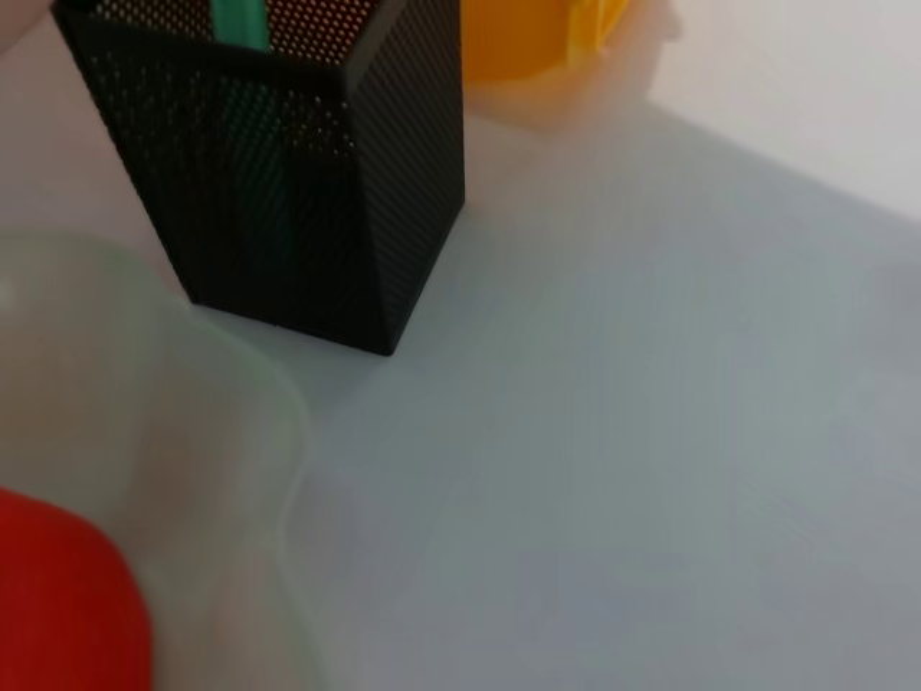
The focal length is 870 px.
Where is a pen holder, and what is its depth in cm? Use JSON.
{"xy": [295, 169], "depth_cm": 21.1}
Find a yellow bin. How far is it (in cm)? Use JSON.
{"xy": [515, 39], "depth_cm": 29.7}
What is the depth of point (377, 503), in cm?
24.3
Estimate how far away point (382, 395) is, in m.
0.262
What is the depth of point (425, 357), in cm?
26.9
